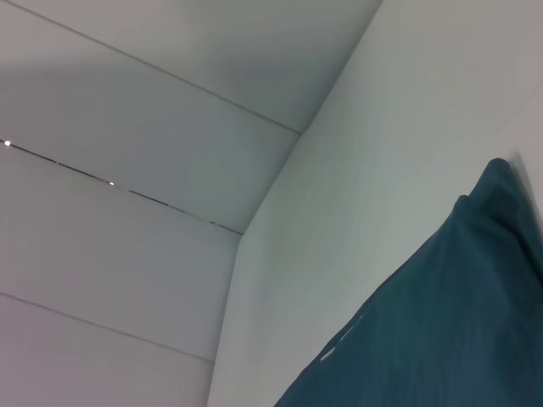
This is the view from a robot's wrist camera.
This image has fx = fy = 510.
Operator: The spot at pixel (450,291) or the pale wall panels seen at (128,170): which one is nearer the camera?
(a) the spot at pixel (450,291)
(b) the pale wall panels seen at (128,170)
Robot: a
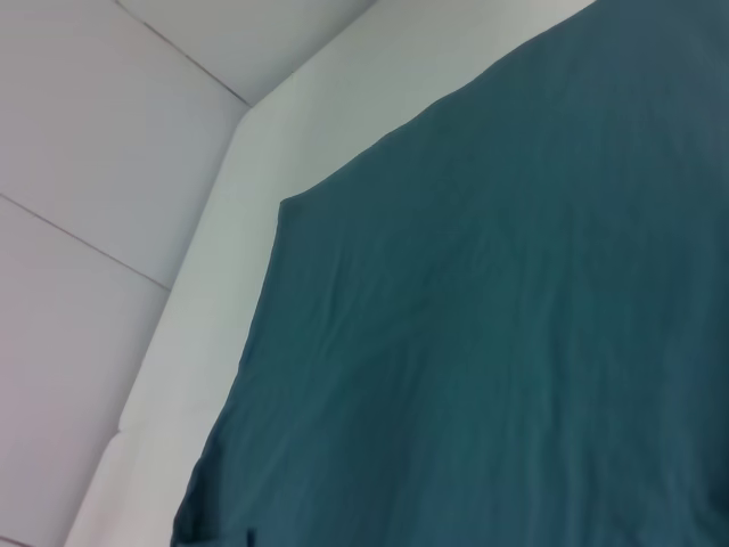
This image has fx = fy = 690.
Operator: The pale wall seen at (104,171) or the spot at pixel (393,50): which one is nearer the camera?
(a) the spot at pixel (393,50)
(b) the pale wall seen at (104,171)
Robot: a
